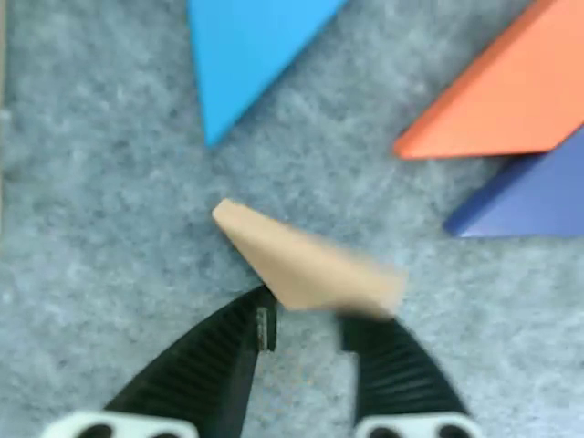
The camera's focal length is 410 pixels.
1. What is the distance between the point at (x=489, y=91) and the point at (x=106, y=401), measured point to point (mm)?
131 mm
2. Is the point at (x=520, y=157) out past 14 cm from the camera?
no
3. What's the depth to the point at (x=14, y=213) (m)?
0.095 m
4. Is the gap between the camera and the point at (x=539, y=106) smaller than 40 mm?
no
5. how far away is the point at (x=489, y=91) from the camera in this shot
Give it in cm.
7.4 cm
